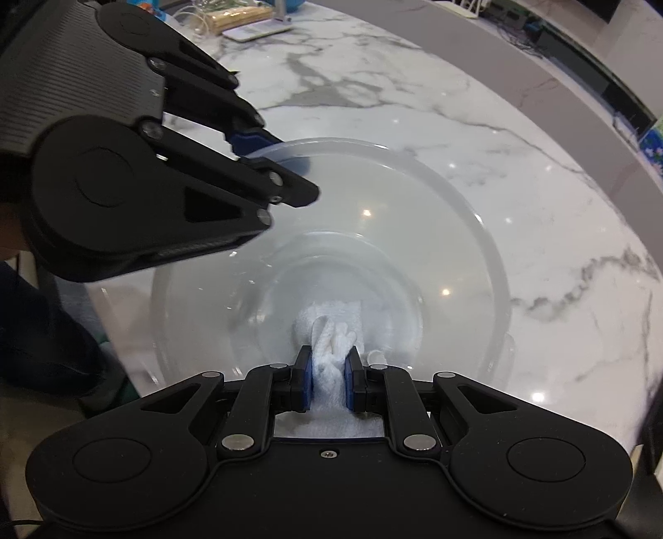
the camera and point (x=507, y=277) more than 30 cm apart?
no
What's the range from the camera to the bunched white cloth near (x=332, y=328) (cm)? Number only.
13.3
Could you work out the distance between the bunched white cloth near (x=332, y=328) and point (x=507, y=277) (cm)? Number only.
17.6
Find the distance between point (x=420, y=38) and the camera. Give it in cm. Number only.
108.3
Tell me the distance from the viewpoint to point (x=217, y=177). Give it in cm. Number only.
9.8
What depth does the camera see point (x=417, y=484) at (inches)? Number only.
1.8
